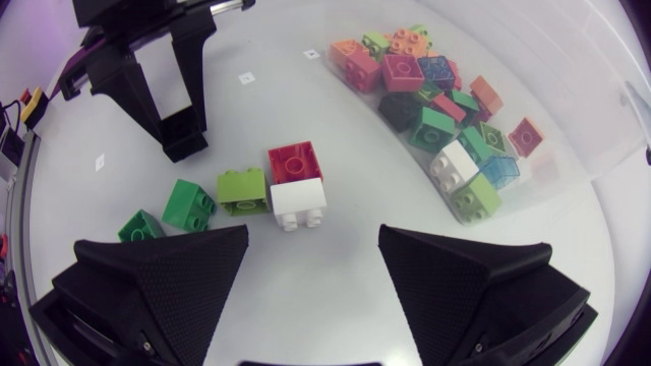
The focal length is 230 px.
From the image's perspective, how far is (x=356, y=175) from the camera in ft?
0.598

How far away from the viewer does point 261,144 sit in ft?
0.628

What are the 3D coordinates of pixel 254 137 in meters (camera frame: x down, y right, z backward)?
(-0.029, -0.053, -0.195)

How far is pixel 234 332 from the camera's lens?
12.2 centimetres

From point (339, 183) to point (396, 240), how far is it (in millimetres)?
93

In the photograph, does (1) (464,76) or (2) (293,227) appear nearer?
(1) (464,76)

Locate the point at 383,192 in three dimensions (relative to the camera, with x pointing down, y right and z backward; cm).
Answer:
(1.7, 5.3, -17.6)

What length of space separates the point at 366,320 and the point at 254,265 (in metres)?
0.086

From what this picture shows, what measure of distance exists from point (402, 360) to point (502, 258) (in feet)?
0.450

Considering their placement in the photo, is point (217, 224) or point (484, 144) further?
point (217, 224)

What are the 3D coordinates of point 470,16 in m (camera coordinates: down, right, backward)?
(-0.075, 0.075, -0.075)

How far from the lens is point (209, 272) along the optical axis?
0.068m

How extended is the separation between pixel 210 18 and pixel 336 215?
0.163 m

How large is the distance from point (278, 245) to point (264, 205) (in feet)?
0.097

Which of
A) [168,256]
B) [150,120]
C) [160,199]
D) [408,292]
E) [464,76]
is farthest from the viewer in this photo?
[160,199]

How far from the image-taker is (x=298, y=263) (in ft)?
0.489

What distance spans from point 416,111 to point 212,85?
8.18 inches

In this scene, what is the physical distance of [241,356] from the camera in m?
0.114

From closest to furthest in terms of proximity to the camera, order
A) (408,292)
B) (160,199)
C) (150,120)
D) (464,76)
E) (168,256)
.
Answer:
1. (168,256)
2. (408,292)
3. (464,76)
4. (150,120)
5. (160,199)

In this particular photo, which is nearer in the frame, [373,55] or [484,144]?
[484,144]

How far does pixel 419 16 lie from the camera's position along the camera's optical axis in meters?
0.103

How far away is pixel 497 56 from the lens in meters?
0.075

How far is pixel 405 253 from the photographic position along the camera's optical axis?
0.264 feet
